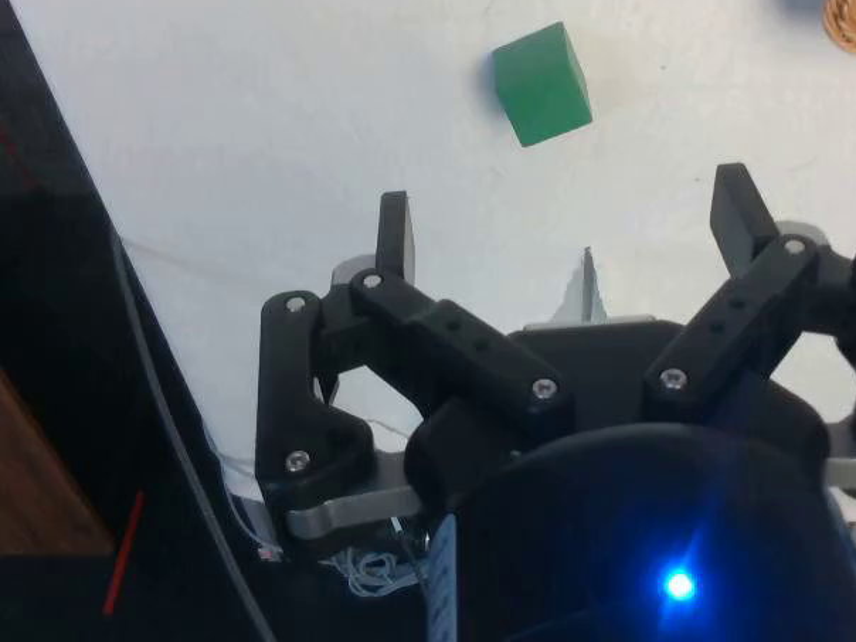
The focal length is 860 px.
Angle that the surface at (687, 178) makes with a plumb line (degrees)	90°
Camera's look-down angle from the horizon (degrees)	44°
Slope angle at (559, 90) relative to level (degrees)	2°
